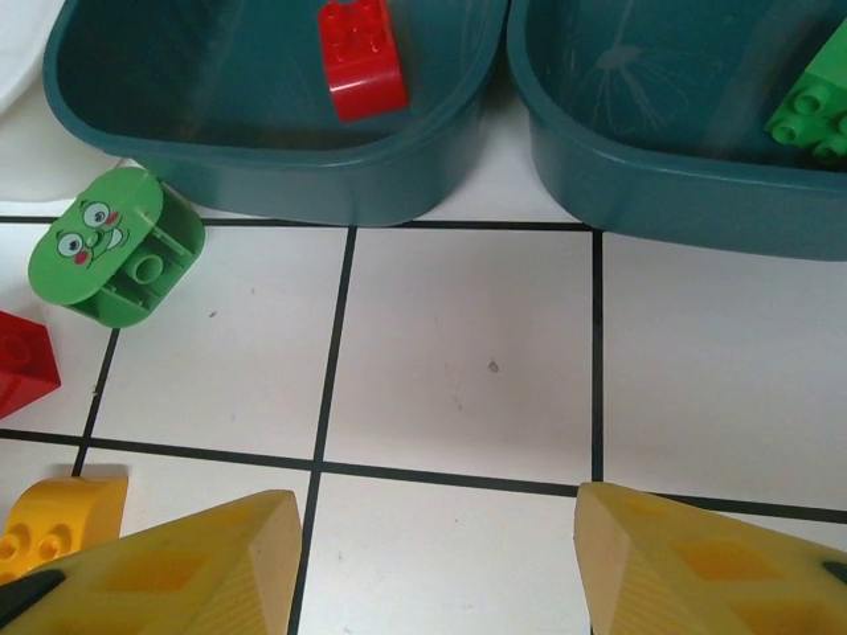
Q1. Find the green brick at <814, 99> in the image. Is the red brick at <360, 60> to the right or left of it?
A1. left

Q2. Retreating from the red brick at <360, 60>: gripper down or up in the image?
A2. down

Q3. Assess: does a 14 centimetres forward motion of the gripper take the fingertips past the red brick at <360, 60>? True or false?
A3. false

